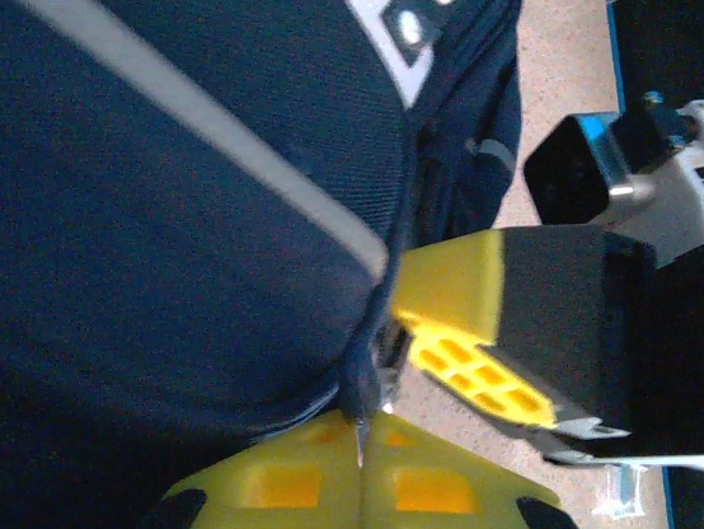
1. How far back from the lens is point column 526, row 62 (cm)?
41.9 cm
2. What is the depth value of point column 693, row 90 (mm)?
578 mm
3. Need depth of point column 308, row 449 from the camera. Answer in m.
0.075 m
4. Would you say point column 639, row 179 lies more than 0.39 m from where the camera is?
no
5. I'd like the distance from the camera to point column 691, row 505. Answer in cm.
59.3 cm
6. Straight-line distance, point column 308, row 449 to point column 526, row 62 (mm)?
428 mm
